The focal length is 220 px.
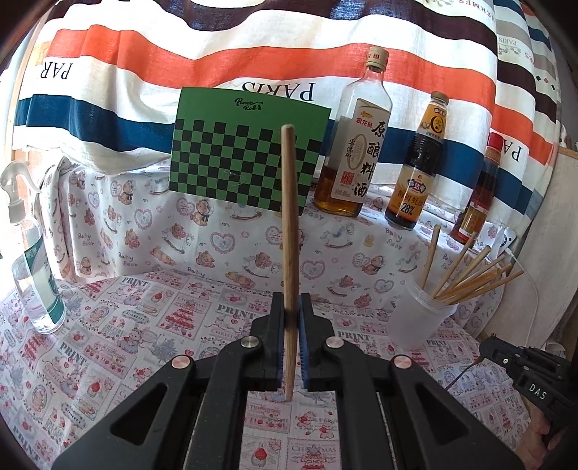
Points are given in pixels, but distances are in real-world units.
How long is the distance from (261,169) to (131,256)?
26.2 cm

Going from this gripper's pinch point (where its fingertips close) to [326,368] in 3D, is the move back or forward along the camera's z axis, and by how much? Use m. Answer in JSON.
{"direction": "back", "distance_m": 0.065}

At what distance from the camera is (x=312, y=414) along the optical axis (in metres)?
0.18

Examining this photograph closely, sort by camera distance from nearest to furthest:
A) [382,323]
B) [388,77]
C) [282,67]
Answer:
[388,77], [282,67], [382,323]

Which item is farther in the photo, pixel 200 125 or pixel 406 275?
pixel 406 275

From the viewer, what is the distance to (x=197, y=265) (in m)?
0.32

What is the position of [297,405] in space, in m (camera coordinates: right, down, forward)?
(0.010, 0.172, 0.187)

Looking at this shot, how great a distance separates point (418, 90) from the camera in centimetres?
25.3

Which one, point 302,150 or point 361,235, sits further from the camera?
point 361,235

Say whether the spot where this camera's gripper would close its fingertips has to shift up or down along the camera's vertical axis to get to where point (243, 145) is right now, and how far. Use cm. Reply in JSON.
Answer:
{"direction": "up", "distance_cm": 14.1}

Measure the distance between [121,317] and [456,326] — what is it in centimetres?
60.6

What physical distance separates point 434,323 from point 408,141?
0.953ft

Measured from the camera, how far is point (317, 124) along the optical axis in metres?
0.21

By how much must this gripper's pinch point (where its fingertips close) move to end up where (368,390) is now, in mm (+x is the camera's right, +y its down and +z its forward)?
(23, 7, -81)

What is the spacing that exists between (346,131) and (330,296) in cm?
24.8

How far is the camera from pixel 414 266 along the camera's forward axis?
326 mm

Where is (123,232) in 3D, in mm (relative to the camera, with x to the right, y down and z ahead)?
(-263, -14, 284)

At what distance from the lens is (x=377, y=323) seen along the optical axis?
0.33 metres

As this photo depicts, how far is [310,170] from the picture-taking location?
23.8 centimetres

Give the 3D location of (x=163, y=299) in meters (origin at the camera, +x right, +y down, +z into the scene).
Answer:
(-0.175, 0.082, 0.271)

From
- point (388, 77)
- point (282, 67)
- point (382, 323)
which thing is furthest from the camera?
point (382, 323)

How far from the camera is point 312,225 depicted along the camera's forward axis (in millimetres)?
294

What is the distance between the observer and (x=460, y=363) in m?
0.26

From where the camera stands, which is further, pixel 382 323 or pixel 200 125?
pixel 382 323

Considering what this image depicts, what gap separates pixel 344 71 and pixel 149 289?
43.9 centimetres

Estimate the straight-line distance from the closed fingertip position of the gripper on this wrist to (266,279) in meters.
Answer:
0.20

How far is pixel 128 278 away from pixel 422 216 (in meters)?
0.57
